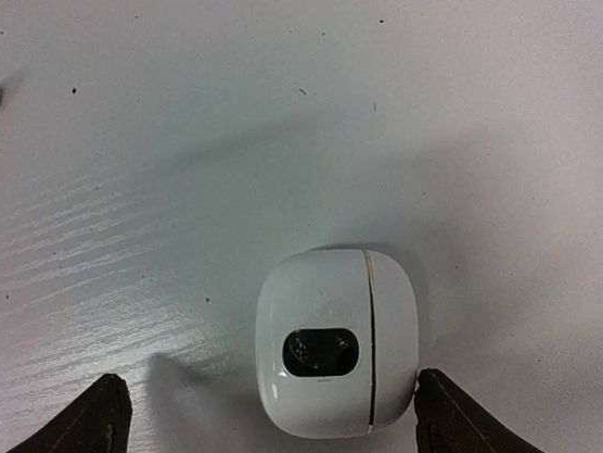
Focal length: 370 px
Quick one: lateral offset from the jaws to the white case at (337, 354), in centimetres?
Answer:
1.7 to the right
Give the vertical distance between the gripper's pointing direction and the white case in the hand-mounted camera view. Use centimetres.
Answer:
1.6 up
